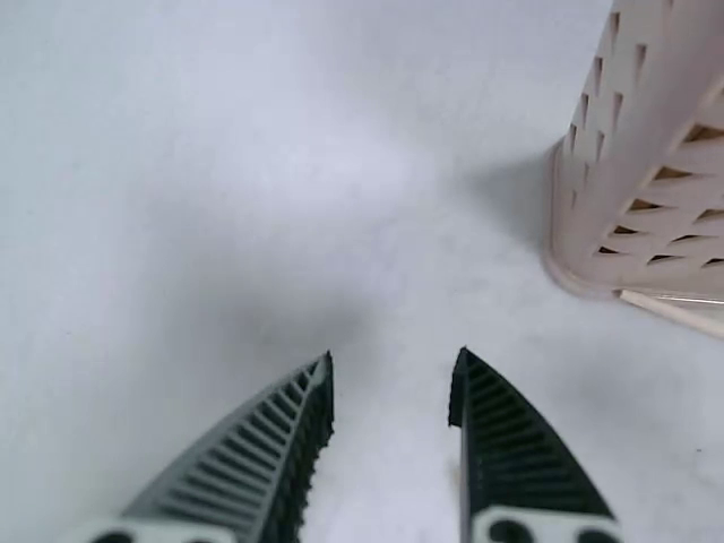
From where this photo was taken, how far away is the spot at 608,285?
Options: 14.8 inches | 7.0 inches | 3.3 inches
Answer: 7.0 inches
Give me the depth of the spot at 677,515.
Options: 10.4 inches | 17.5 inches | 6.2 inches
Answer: 6.2 inches
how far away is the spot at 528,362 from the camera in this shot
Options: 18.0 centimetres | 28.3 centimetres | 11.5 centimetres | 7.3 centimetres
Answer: 18.0 centimetres
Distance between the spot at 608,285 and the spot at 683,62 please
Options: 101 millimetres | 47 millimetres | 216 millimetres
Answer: 101 millimetres
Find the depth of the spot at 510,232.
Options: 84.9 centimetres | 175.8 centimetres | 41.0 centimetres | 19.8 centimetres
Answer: 19.8 centimetres
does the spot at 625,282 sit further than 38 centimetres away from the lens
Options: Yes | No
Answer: No
